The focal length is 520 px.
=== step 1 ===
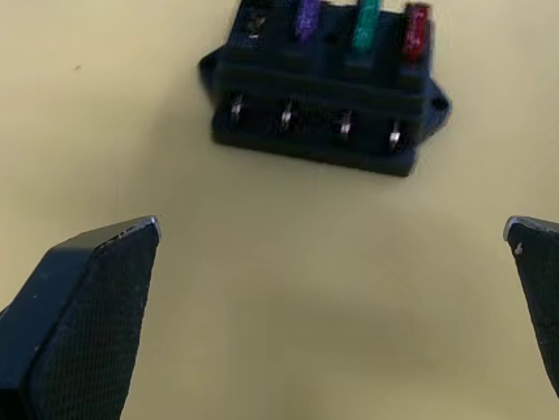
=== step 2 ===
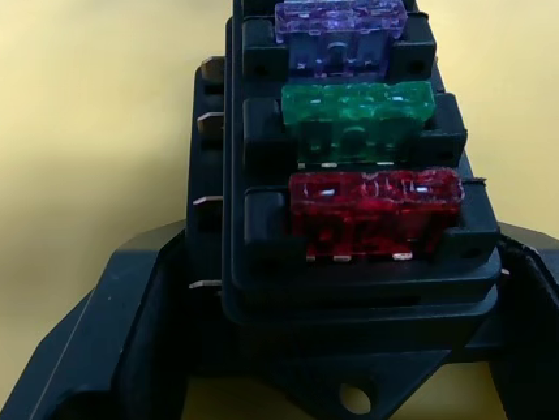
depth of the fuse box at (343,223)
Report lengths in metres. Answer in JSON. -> {"value_m": 0.067}
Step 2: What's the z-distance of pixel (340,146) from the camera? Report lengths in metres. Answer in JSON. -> {"value_m": 0.079}
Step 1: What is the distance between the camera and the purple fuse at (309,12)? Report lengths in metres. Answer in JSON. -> {"value_m": 0.140}
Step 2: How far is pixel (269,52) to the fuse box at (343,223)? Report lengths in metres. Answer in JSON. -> {"value_m": 0.038}
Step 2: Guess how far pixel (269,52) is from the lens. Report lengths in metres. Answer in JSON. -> {"value_m": 0.088}
